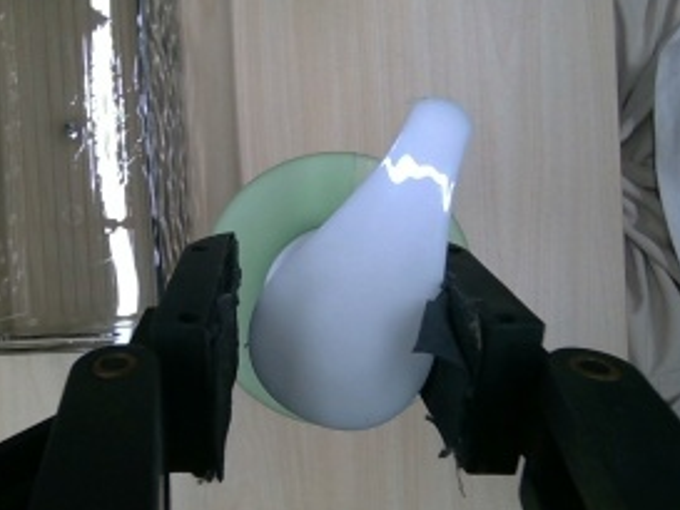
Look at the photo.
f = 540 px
Question: Depth check: which is nearer the camera, point (546, 167) or point (8, 451)? Return JSON.
Answer: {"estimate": "point (8, 451)"}

Question: From where this photo was taken, how far away is point (180, 16) (mm)? No need to be exact. Return JSON.
Answer: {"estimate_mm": 329}

Question: distance from camera to point (606, 252) (mm)? No need to be exact. Return JSON.
Answer: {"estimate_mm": 340}

Question: please estimate depth for point (26, 314)
[mm] No need to be exact. Return JSON.
Answer: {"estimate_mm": 331}

Question: Depth estimate for point (36, 374), please. [mm] No need to be exact. Return JSON.
Answer: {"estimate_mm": 334}

Question: What depth would a depth sensor at the camera report for point (88, 307) (mm)? No need to be exact. Return JSON.
Answer: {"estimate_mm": 332}

Question: distance point (180, 16) and point (88, 307)
[mm] No need to be exact. Return JSON.
Answer: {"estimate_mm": 195}

Question: How far is it from point (36, 374) over to point (26, 314) (mm)? No need to be exact. Return JSON.
Answer: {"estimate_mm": 40}

